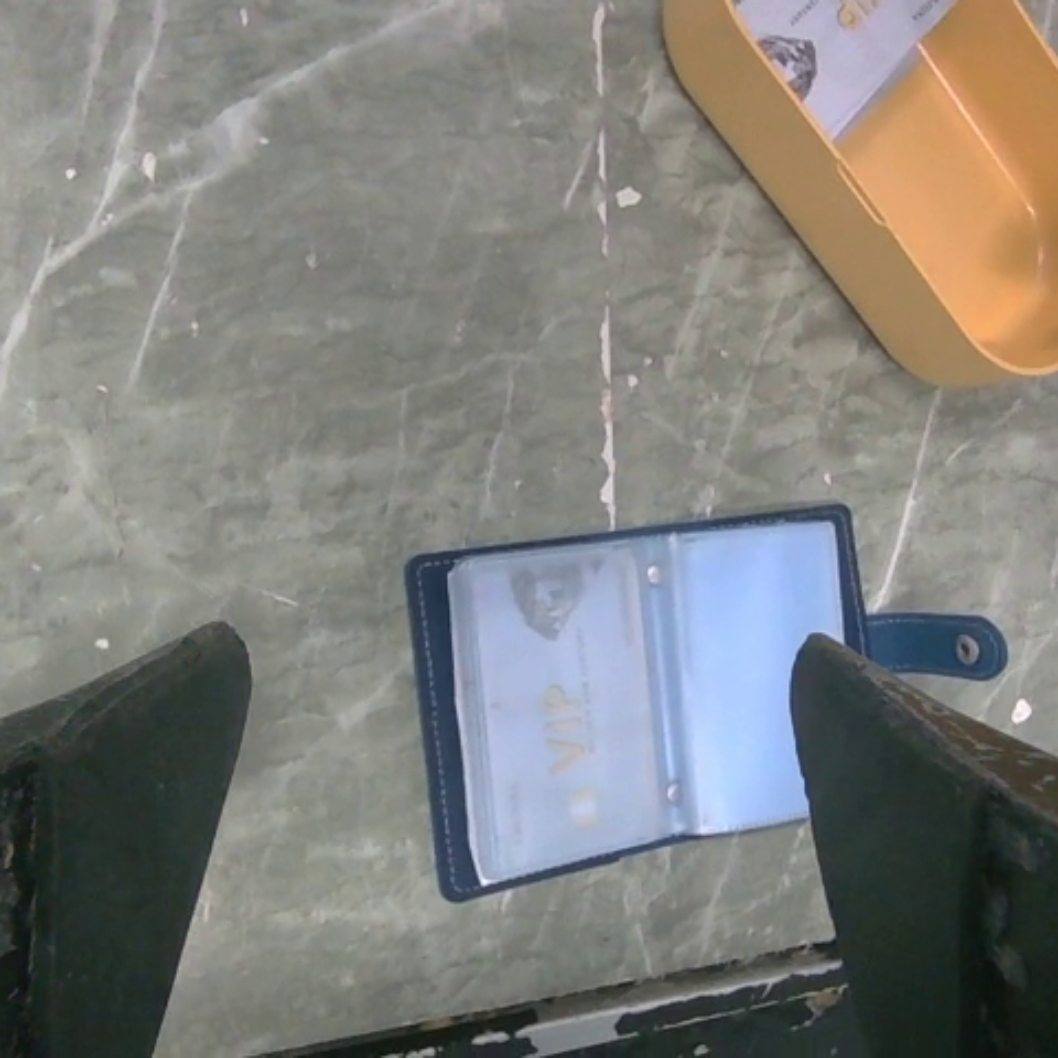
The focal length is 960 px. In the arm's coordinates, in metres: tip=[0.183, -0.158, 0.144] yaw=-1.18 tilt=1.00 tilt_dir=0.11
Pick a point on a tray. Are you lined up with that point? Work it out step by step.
Tray: at (964, 203)
Going straight down, the gripper lands at: (347, 619)
Offset right in the image: about 0.224 m
Offset up in the image: about 0.157 m
Image right, in the arm's axes = (cos(yaw), sin(yaw)) = (cos(-1.18), sin(-1.18)) = (0.381, -0.925)
Image up, in the arm's axes = (-sin(yaw), cos(yaw)) = (0.925, 0.381)
Move = offset right * image right + offset up * image up = 0.224 * (0.381, -0.925) + 0.157 * (0.925, 0.381) = (0.231, -0.147) m
New position = tip + move = (0.183, -0.158) + (0.231, -0.147) = (0.414, -0.305) m
Distance to move = sqrt(0.231^2 + (-0.147)^2) = 0.274 m
Lined up (within 0.02 m)? 0.274 >= 0.02, so no
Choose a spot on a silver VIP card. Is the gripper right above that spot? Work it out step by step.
Silver VIP card: at (554, 699)
Going straight down, the gripper lands at: (347, 619)
Offset right in the image: about 0.060 m
Offset up in the image: about -0.024 m
Image right, in the arm's axes = (cos(yaw), sin(yaw)) = (cos(-1.18), sin(-1.18)) = (0.381, -0.925)
Image up, in the arm's axes = (-sin(yaw), cos(yaw)) = (0.925, 0.381)
Move = offset right * image right + offset up * image up = 0.060 * (0.381, -0.925) + (-0.024) * (0.925, 0.381) = (0.001, -0.065) m
New position = tip + move = (0.183, -0.158) + (0.001, -0.065) = (0.184, -0.223) m
Distance to move = sqrt(0.001^2 + (-0.065)^2) = 0.065 m
Lined up (within 0.02 m)? 0.065 >= 0.02, so no
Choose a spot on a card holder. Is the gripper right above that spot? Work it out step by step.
Card holder: at (607, 644)
Going straight down, the gripper lands at: (347, 619)
Offset right in the image: about 0.077 m
Offset up in the image: about -0.007 m
Image right, in the arm's axes = (cos(yaw), sin(yaw)) = (cos(-1.18), sin(-1.18)) = (0.381, -0.925)
Image up, in the arm's axes = (-sin(yaw), cos(yaw)) = (0.925, 0.381)
Move = offset right * image right + offset up * image up = 0.077 * (0.381, -0.925) + (-0.007) * (0.925, 0.381) = (0.023, -0.074) m
New position = tip + move = (0.183, -0.158) + (0.023, -0.074) = (0.206, -0.232) m
Distance to move = sqrt(0.023^2 + (-0.074)^2) = 0.077 m
Lined up (within 0.02 m)? 0.077 >= 0.02, so no
